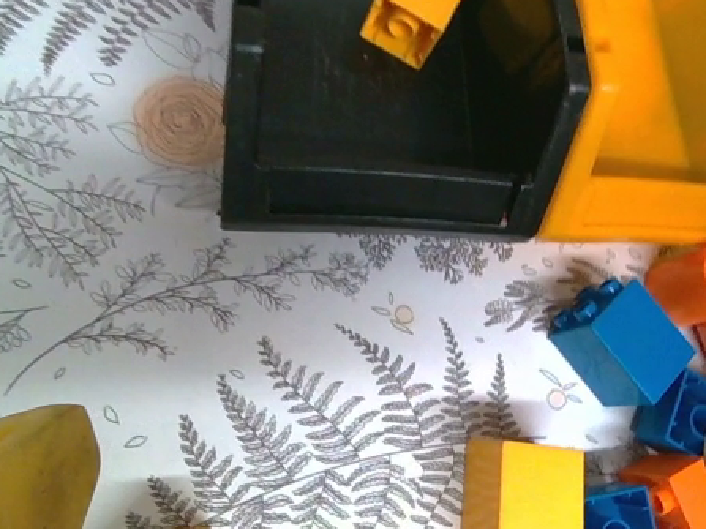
Operator: Looking at the gripper, is the yellow-orange bin at 700,109 off to its left or its right?
Robot: Right.
Operator: Advance the TCP 9 cm along its approach direction: would it remain short of the black bin at 353,125? Reply YES or NO.
Robot: YES.
Operator: Relative to where the hand is now, is the black bin at 353,125 left or right?
Robot: Left.
